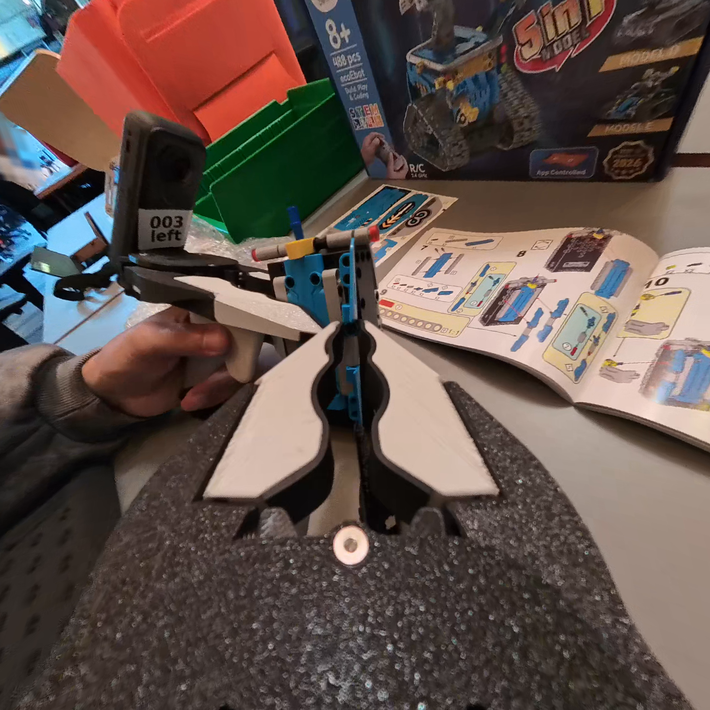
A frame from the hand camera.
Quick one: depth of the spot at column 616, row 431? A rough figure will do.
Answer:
Looks like 15 centimeters.
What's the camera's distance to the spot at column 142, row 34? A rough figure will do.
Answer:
I'd estimate 39 centimeters.
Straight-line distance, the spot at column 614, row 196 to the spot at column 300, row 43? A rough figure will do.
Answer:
Approximately 98 centimeters.
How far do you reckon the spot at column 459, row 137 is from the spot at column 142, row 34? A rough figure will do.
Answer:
About 45 centimeters.
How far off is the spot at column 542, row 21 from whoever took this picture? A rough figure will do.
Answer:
That's 21 centimeters.
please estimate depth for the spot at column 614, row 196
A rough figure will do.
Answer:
Somewhere near 25 centimeters.
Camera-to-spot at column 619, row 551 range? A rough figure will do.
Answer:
It's 13 centimeters away.
